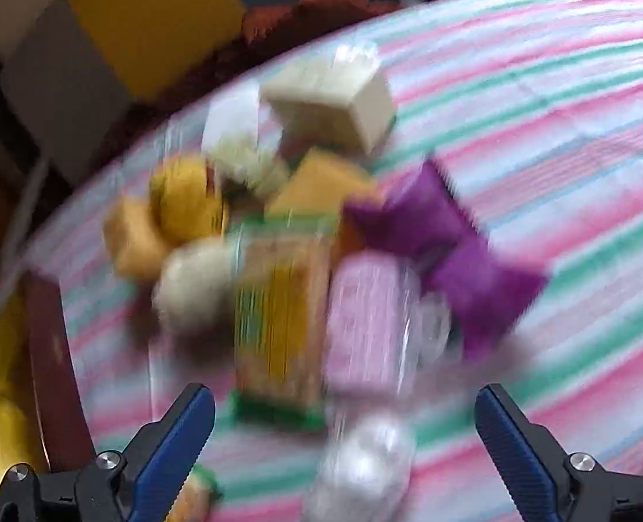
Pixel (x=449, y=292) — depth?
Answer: 15.8 cm
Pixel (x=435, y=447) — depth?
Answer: 15.2 cm
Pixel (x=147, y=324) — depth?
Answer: 26.4 cm
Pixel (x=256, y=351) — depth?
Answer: 18.6 cm
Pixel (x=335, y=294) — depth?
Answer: 18.0 cm
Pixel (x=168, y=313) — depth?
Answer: 21.2 cm
